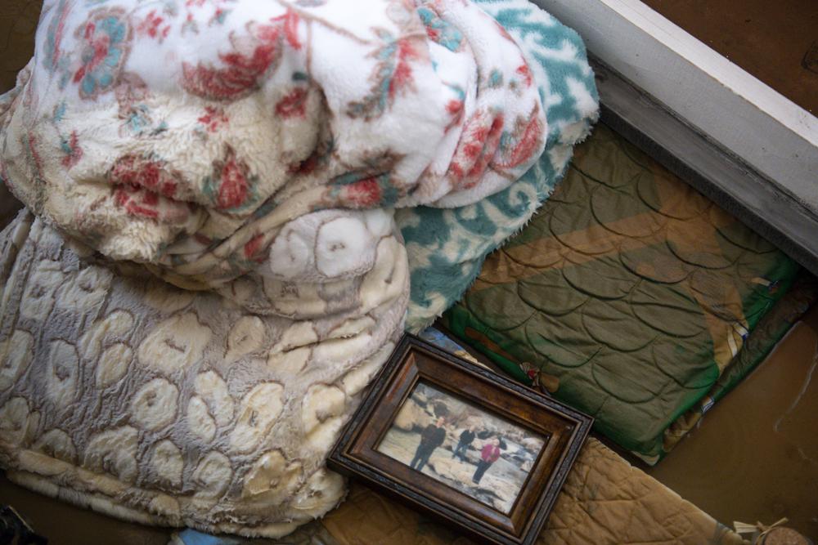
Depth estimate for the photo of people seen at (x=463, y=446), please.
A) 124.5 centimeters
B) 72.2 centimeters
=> A) 124.5 centimeters
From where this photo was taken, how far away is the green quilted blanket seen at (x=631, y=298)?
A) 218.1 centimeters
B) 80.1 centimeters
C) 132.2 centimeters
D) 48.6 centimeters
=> C) 132.2 centimeters
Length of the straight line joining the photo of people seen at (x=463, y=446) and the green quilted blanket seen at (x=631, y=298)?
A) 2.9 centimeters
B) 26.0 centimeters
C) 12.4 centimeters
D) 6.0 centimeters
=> B) 26.0 centimeters
